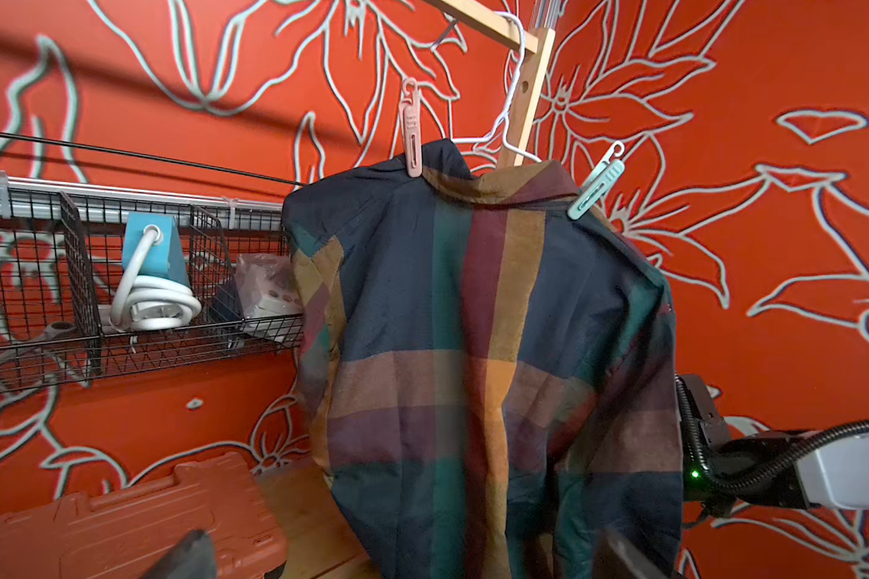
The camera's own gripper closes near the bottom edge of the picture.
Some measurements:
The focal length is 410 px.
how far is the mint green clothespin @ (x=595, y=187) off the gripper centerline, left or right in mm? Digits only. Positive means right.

+171

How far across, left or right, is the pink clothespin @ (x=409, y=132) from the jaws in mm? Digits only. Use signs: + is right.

+3

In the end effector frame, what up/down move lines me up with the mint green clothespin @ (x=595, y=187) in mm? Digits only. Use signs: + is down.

-21

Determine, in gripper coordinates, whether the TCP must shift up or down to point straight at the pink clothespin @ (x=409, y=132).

up

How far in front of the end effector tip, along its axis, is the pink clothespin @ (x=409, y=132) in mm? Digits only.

310

